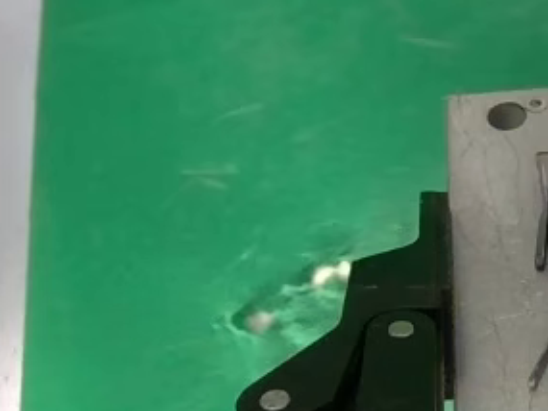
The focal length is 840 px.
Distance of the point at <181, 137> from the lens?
approx. 11.2 inches
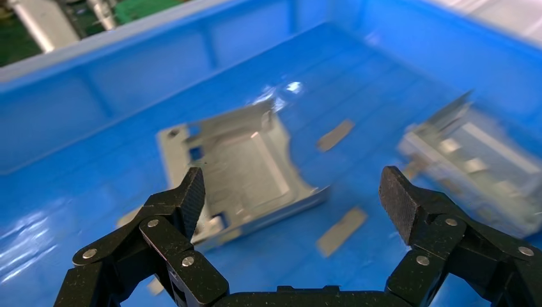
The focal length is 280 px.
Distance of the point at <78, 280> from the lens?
approx. 3.2 inches
